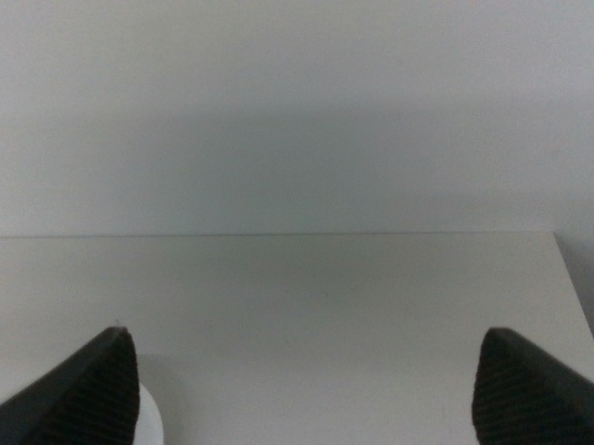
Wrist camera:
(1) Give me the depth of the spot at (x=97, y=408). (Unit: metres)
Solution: 0.096 metres.
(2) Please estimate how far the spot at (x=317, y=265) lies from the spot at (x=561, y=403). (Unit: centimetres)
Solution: 56.9 centimetres.
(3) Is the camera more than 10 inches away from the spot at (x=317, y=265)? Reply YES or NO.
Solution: YES.
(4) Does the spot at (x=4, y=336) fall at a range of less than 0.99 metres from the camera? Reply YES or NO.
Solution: YES.
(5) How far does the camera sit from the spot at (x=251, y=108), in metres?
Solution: 0.571 metres.
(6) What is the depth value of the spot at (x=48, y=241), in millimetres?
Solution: 709 millimetres.
